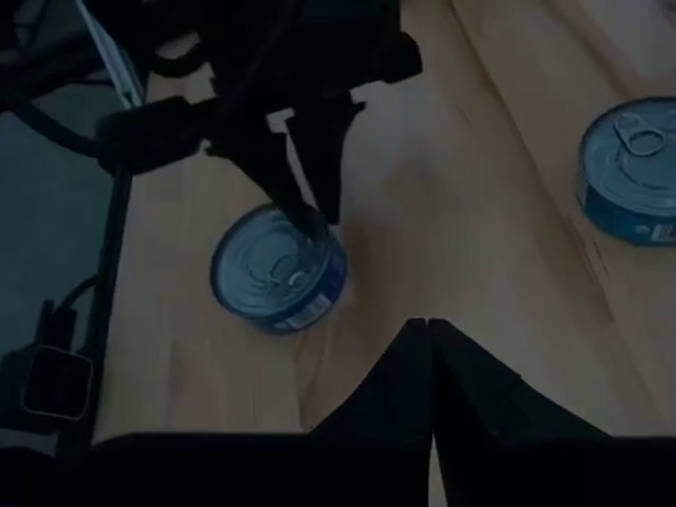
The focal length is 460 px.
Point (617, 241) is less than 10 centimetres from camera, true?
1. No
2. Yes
1.
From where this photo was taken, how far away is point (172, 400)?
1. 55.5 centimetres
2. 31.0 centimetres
2.
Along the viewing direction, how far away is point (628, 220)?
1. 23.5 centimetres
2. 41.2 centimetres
1.
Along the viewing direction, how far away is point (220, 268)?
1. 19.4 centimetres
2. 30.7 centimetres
2.
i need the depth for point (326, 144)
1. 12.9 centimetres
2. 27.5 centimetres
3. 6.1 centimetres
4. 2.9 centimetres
2.
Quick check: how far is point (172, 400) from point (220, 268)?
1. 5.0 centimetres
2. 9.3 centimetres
2.
